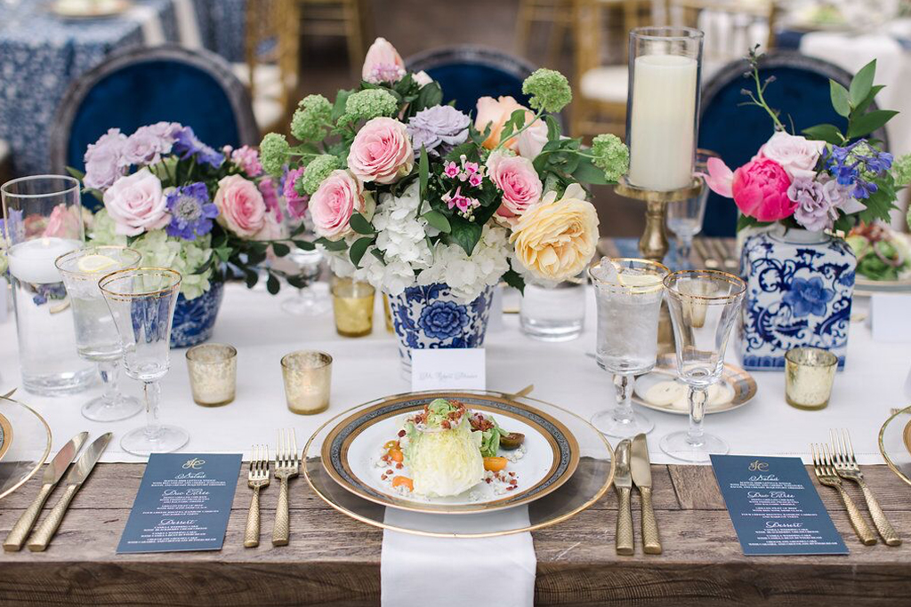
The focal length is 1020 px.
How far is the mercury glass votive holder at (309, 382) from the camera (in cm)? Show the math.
Edges: (306, 350), (306, 415)
Real size across the view ≈ 8.3 cm
Size in the image = 415 − 350 = 65 px
Distance from the camera = focal length × real size ÷ size in the image = 1020 × 8.3 ÷ 65 = 130.2 cm
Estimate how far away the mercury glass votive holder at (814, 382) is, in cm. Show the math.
Edges: (810, 347), (810, 410)
Real size across the view ≈ 8.3 cm
Size in the image = 410 − 347 = 63 px
Distance from the camera = focal length × real size ÷ size in the image = 1020 × 8.3 ÷ 63 = 134.4 cm
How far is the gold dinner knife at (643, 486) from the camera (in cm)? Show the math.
Edges: (636, 435), (652, 555)
Real size across the view ≈ 13.1 cm
Size in the image = √((652 − 636)² + (555 − 435)²) = 121 px
Distance from the camera = focal length × real size ÷ size in the image = 1020 × 13.1 ÷ 121 = 110.4 cm
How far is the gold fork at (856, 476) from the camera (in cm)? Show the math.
Edges: (832, 431), (889, 546)
Real size across the view ≈ 14.5 cm
Size in the image = √((889 − 832)² + (546 − 431)²) = 128 px
Distance from the camera = focal length × real size ÷ size in the image = 1020 × 14.5 ÷ 128 = 115.5 cm
